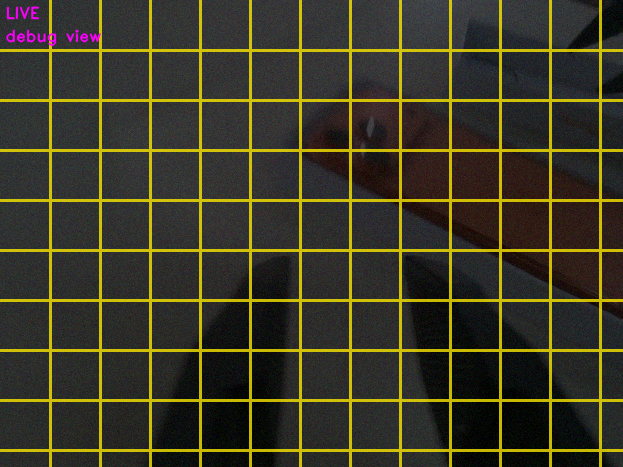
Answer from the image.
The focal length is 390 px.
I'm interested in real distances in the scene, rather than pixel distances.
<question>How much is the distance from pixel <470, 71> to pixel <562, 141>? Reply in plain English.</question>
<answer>Close to 0.086 m.</answer>
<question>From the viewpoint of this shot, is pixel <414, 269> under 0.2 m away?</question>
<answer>yes</answer>
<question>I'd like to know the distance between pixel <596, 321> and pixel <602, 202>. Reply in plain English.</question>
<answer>Around 0.078 m, point to point.</answer>
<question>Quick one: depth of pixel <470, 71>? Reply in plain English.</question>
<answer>It's 0.268 m away.</answer>
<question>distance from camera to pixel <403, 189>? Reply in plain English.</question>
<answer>About 0.173 m from the camera.</answer>
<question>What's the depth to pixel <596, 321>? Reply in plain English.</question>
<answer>I'd estimate 0.151 m.</answer>
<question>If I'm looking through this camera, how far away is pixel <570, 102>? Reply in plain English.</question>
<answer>Close to 0.259 m.</answer>
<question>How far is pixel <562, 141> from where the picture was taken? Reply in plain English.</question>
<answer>Close to 0.278 m.</answer>
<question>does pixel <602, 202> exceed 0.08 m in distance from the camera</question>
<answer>yes</answer>
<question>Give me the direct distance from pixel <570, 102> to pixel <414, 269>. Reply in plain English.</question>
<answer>Somewhere around 0.245 m.</answer>
